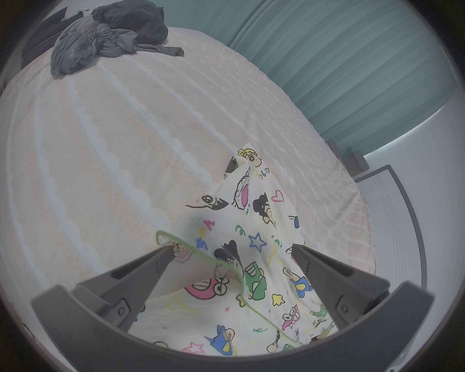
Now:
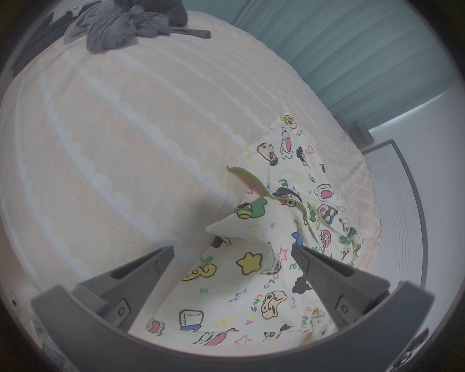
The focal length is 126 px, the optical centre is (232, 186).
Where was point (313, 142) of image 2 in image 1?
[289, 181]
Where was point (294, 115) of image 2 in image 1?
[266, 146]
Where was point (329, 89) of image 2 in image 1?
[322, 114]
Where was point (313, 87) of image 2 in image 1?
[306, 112]
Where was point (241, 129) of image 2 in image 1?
[153, 178]
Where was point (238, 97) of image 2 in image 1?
[172, 128]
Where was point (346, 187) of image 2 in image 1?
[334, 229]
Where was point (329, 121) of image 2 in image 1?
[320, 149]
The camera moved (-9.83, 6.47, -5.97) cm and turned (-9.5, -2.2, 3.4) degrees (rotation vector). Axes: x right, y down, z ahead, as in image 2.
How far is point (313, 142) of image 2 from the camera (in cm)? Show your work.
Same point in image 1: (289, 181)
Lens distortion: too large to triangulate
Depth by eye ~ 32.6 cm
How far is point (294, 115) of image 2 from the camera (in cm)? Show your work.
Same point in image 1: (266, 146)
Lens distortion: too large to triangulate
Depth by eye ~ 31.4 cm
